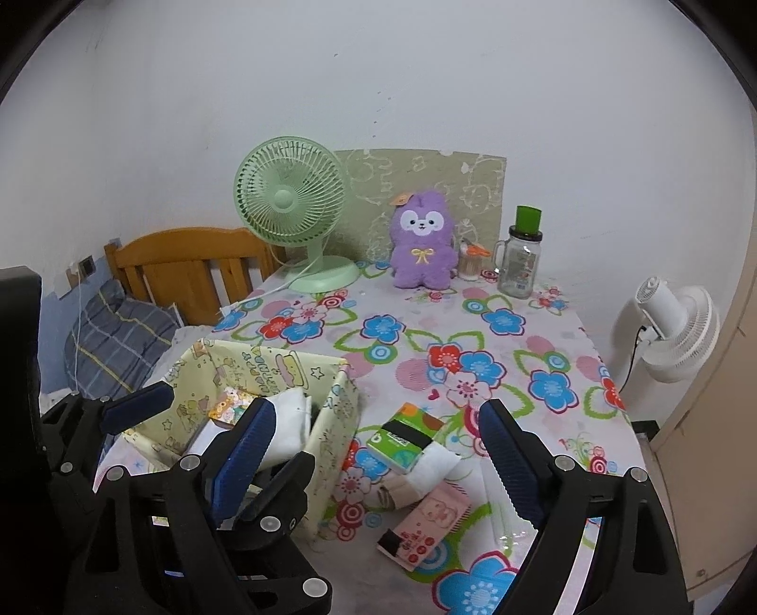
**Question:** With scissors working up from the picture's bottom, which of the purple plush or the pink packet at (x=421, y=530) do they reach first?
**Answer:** The pink packet

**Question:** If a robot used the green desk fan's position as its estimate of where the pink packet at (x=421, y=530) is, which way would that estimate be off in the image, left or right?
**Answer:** Left

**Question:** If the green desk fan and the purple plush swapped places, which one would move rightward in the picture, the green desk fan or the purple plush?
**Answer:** The green desk fan

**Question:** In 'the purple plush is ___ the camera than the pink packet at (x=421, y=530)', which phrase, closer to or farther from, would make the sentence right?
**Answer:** Farther from

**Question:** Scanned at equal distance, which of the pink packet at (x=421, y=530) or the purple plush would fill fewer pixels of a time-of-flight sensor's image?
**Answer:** The pink packet

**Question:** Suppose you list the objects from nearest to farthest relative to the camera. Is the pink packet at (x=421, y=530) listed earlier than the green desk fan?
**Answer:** Yes

